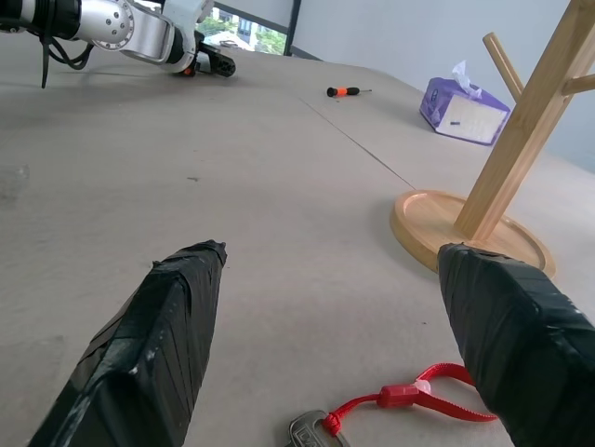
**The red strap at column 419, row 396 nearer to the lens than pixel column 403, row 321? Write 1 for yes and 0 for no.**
1

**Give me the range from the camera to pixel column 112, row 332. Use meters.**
Approx. 0.061 meters

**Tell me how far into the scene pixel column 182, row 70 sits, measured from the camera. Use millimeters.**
Approx. 486 millimeters

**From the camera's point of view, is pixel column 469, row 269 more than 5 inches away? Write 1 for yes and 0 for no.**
0

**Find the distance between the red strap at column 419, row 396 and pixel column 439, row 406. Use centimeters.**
Approx. 0.9 centimeters

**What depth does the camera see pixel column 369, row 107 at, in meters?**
Approx. 0.613 meters

